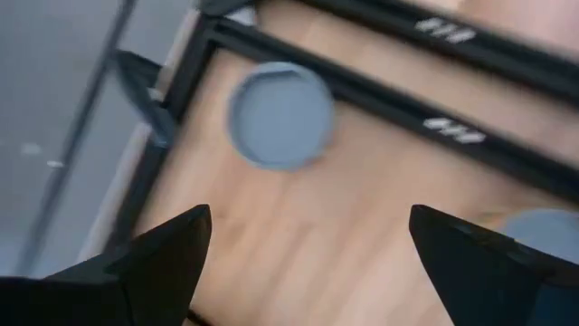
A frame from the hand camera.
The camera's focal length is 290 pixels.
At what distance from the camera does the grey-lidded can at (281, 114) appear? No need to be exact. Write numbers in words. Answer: One hundred ninety-six millimetres
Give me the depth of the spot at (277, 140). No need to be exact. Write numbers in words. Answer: One hundred ninety-seven millimetres
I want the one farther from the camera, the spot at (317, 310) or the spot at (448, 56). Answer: The spot at (317, 310)
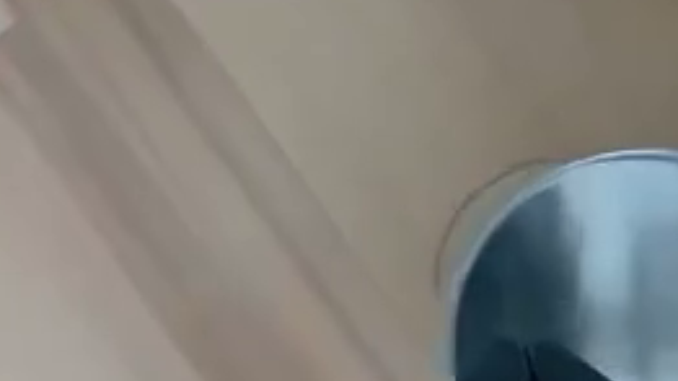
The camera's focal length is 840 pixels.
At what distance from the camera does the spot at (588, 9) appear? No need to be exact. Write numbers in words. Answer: Two hundred thirty millimetres
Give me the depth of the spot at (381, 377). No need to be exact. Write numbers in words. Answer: Two hundred eighty-five millimetres
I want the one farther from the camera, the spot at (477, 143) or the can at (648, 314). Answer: The spot at (477, 143)
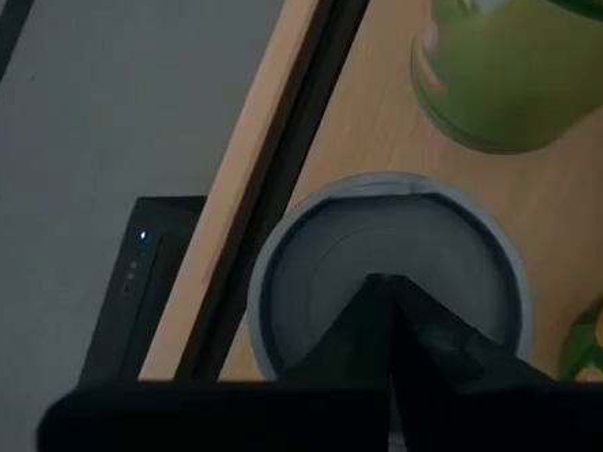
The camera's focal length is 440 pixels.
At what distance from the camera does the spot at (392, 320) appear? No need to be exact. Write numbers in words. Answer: Eighty-one millimetres
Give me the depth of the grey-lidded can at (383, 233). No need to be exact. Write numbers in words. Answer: One hundred nine millimetres
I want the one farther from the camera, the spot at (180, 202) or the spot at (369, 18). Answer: The spot at (180, 202)
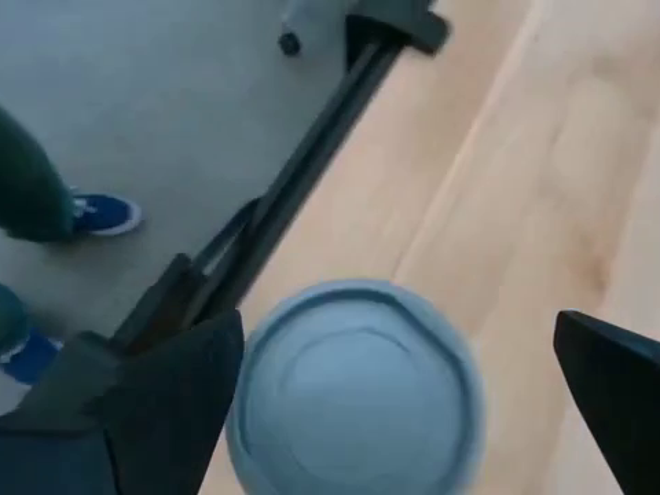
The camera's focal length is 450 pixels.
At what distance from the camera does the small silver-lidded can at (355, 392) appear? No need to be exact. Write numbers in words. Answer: One hundred nine millimetres
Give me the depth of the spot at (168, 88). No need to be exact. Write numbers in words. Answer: One thousand one hundred two millimetres
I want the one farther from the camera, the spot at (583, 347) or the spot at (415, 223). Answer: The spot at (415, 223)
